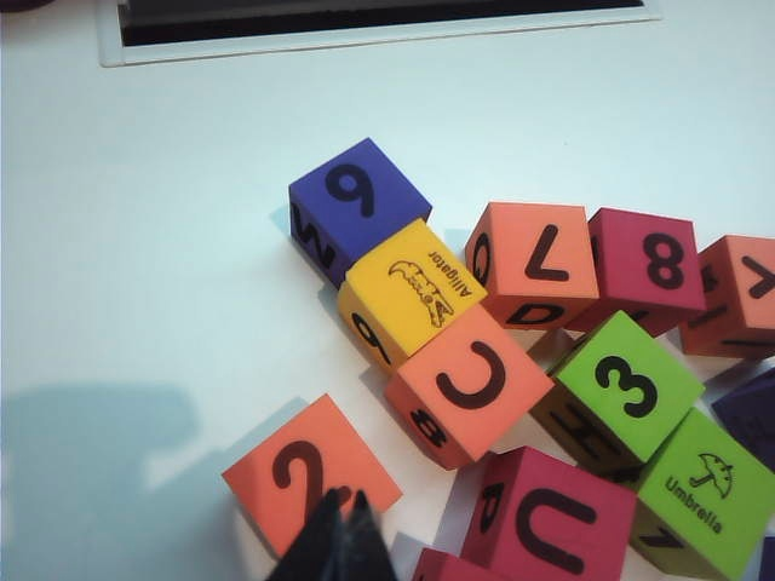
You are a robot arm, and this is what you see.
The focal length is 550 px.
**I want the one farther from the camera, the purple block at pixel (356, 200) or the orange foam cube at pixel (316, 454).**
purple block

**Check whether the purple block at pixel (356, 200) measures more than 49 millimetres from side to side. Reply YES or NO.**
YES.

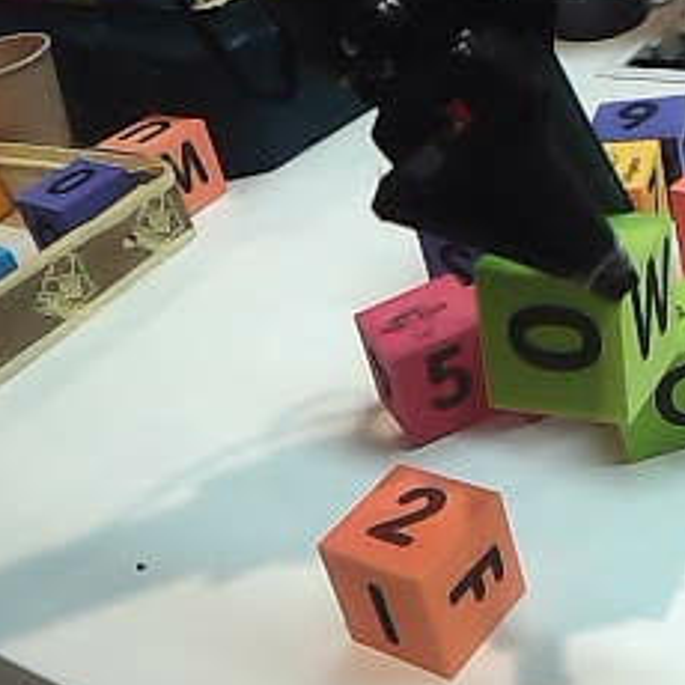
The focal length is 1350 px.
**I want the one farther from the camera, the orange cube at pixel (162, 138) or the green cube at pixel (567, 352).**
orange cube

**Check whether the orange block at pixel (421, 561) measures more than 200 millimetres from side to side. Reply YES or NO.**
NO.

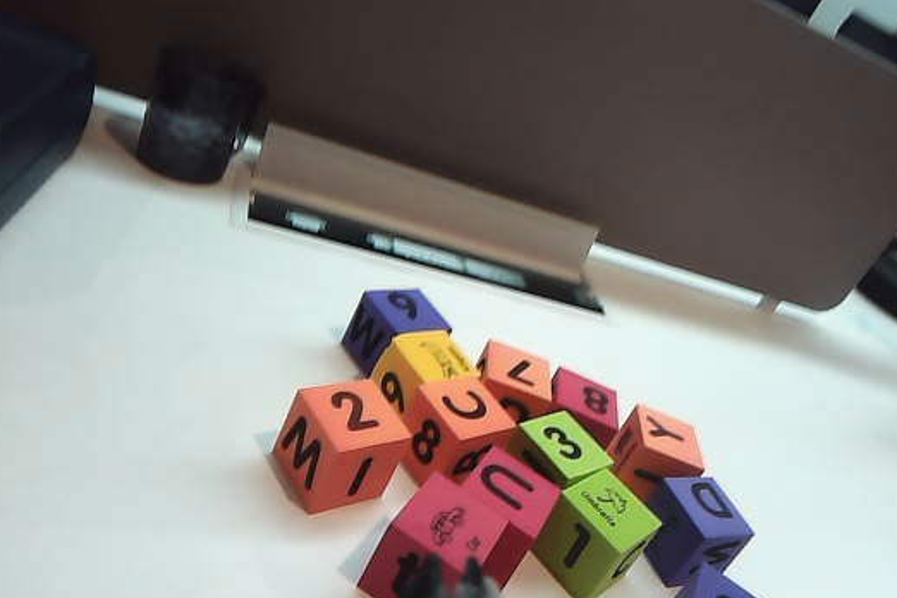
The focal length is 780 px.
**Check whether the orange cube at pixel (341, 445) measures more than 200 millimetres from side to side. Reply YES or NO.**
NO.

